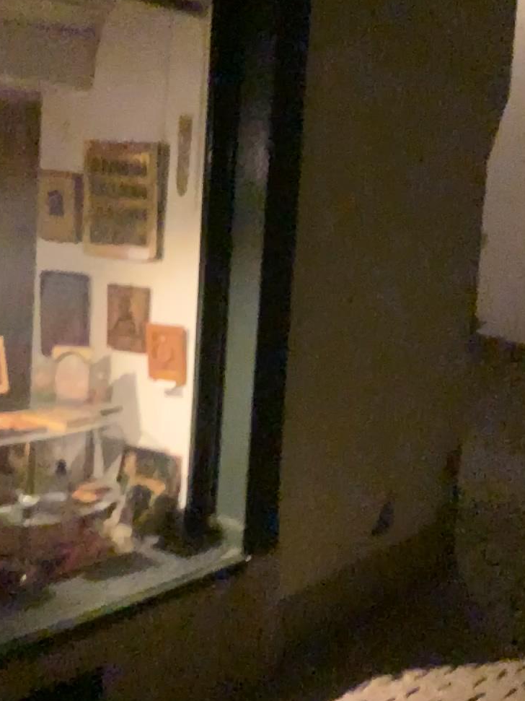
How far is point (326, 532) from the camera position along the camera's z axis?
3945 mm

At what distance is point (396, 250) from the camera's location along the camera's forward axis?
4.11m

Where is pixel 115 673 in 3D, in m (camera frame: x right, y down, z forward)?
(-0.38, 0.83, 3.09)

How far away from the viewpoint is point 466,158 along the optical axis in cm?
433

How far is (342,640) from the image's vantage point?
3.96 meters

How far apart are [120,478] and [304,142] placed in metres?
1.18

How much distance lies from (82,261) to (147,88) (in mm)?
589

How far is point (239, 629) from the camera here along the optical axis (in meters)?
3.55

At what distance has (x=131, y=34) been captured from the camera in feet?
11.7

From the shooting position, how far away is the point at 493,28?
14.4 ft

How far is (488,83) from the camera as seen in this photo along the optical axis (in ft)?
14.3

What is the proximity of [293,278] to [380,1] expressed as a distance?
1010mm

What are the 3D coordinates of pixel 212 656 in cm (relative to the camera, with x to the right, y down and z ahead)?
(-14, 89, 344)

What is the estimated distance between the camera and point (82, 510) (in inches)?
141

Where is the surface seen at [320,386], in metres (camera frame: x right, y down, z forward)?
(0.19, 0.12, 3.79)
